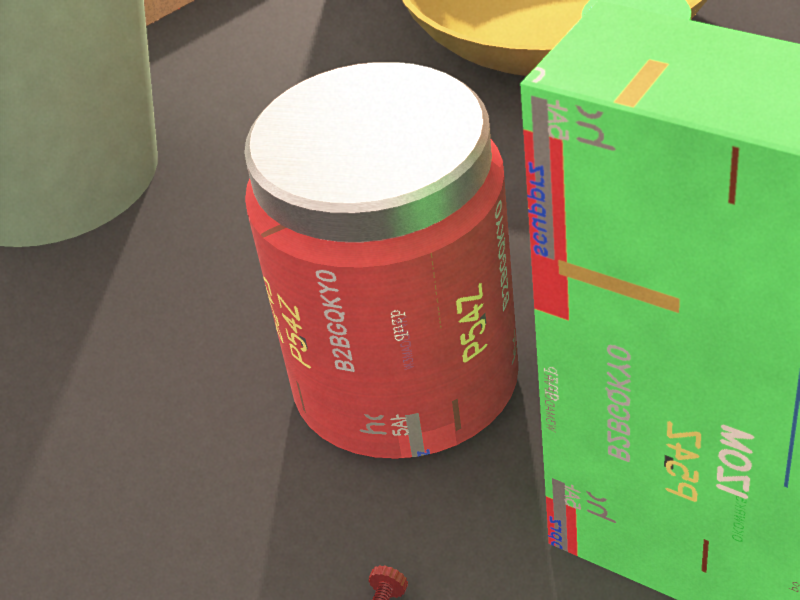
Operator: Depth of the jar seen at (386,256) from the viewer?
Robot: 38.4 centimetres
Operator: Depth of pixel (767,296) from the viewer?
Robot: 29.8 centimetres
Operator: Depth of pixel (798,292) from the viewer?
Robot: 29.2 centimetres
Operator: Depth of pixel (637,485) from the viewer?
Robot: 37.2 centimetres
